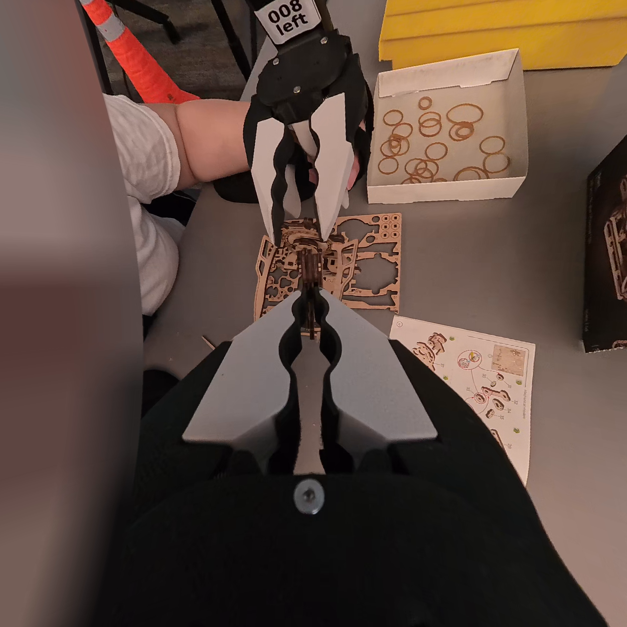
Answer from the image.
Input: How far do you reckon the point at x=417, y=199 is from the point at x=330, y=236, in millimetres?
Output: 118 millimetres
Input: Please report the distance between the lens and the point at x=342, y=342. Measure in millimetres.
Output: 95 millimetres
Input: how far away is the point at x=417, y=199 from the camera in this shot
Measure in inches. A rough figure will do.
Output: 13 inches
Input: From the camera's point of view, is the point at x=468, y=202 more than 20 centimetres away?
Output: Yes
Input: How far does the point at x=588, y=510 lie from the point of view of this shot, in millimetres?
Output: 227 millimetres
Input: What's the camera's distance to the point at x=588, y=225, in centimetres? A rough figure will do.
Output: 28 centimetres
